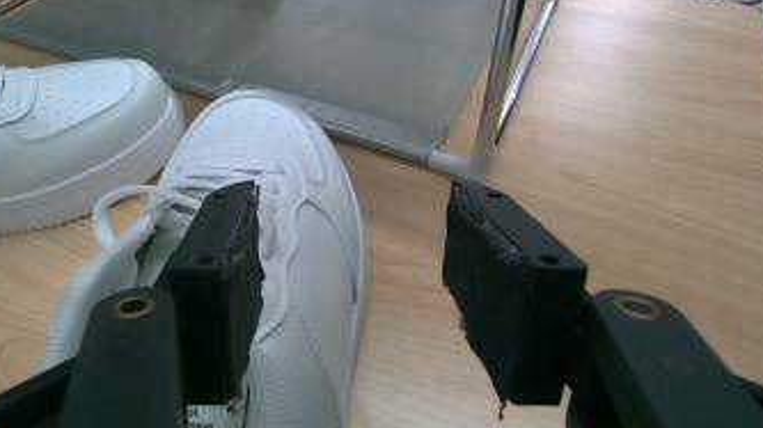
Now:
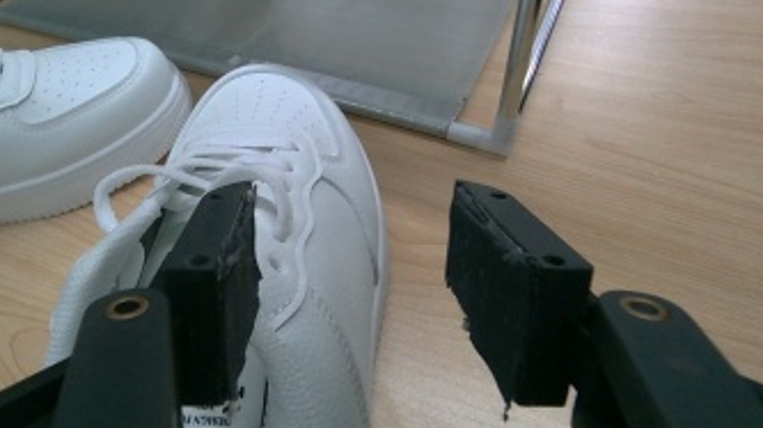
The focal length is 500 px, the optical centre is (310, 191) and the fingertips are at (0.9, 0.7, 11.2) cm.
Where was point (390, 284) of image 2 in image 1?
[369, 303]
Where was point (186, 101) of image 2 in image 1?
[180, 122]
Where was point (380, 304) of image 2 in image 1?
[359, 322]
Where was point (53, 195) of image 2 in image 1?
[47, 208]
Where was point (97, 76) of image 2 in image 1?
[95, 95]
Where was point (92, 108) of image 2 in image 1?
[89, 126]
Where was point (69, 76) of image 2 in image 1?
[68, 94]
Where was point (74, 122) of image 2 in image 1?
[71, 138]
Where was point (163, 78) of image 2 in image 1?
[158, 99]
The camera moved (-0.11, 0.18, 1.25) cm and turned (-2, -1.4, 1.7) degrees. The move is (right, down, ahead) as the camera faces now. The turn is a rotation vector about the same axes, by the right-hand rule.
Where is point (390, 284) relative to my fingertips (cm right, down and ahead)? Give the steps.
Same point in image 1: (369, 303)
Lens distortion: small
With the camera's turn undone = (369, 303) rotated by (2, 1.4, -1.7) degrees = (384, 283)
Parallax in x = 384 - 390 = -6 px, too small to triangulate
Depth: about 23.5 cm
Right of the camera = (x - centre x) * depth / focal length = (390 - 310) * 23.5 / 500 = 3.8 cm
Down from the camera = (y - centre y) * depth / focal length = (284 - 191) * 23.5 / 500 = 4.4 cm
From the fingertips = (right, down, depth) - fingertips = (3.8, 4.4, 23.5) - (0.9, 0.7, 11.2) = (2.9, 3.7, 12.3) cm
Is that point where the fingertips would close? no
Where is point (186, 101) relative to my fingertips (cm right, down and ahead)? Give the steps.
Same point in image 1: (180, 122)
Lens distortion: small
With the camera's turn undone = (180, 122) rotated by (2, 1.4, -1.7) degrees = (190, 108)
Parallax in y = 108 - 101 = 7 px, too small to triangulate
Depth: about 30.0 cm
Right of the camera = (x - centre x) * depth / focal length = (186 - 310) * 30.0 / 500 = -7.4 cm
Down from the camera = (y - centre y) * depth / focal length = (101 - 191) * 30.0 / 500 = -5.4 cm
From the fingertips = (right, down, depth) - fingertips = (-7.4, -5.4, 30.0) - (0.9, 0.7, 11.2) = (-8.3, -6.1, 18.8) cm
Is that point where the fingertips would close? no
